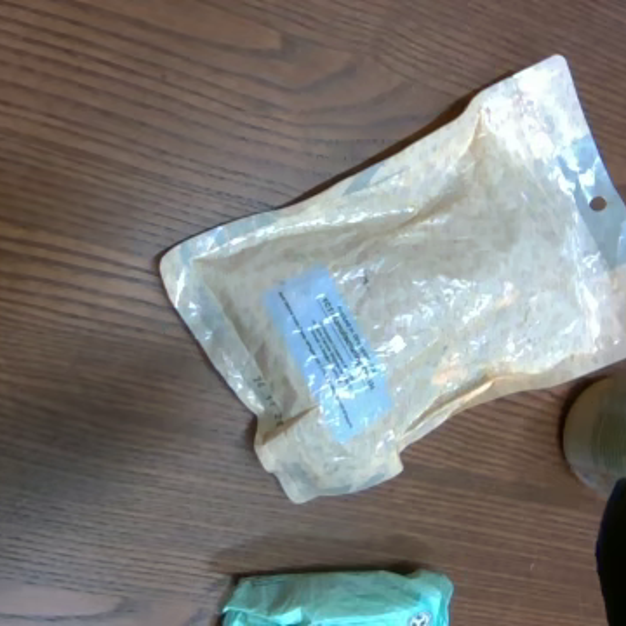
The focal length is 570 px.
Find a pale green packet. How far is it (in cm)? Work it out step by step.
Pixel: (352, 599)
Edges: (230, 598), (449, 598)
Size in the image = 449 - 230 = 219 px
Physical size ≈ 11.2 cm
Depth = focal length · physical size / size in the image = 570 · 11.2 / 219 = 29.2 cm
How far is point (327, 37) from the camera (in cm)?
27.9
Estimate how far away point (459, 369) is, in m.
0.276
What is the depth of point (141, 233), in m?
0.265
